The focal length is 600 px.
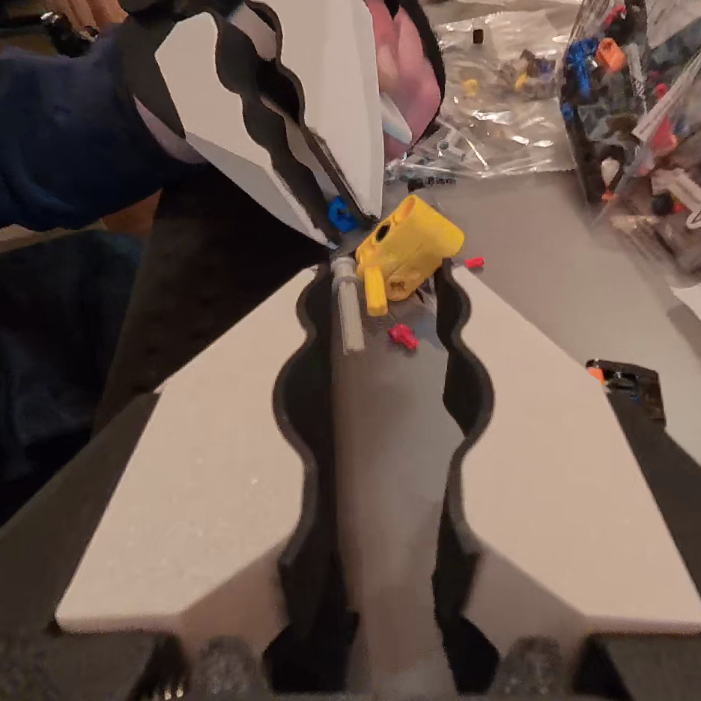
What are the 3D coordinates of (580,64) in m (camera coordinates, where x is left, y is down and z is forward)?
(-0.109, -0.136, 0.274)

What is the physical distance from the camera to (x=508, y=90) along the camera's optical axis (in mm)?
355

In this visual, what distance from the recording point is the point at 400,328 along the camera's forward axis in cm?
25.5

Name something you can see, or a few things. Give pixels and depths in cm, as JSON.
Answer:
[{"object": "table", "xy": [562, 310], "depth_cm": 24.3}, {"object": "grey axle", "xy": [347, 310], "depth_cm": 14.6}, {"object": "yellow block", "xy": [410, 244], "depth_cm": 14.0}]

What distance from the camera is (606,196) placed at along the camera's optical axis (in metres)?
0.27

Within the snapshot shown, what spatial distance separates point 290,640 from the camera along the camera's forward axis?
16.9 centimetres

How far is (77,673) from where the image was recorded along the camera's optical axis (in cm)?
6.1

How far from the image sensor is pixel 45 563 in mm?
71

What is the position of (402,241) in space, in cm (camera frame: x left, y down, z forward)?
(-1.3, -2.6, 14.0)

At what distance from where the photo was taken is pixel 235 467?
0.268ft

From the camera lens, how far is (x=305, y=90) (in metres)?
0.15
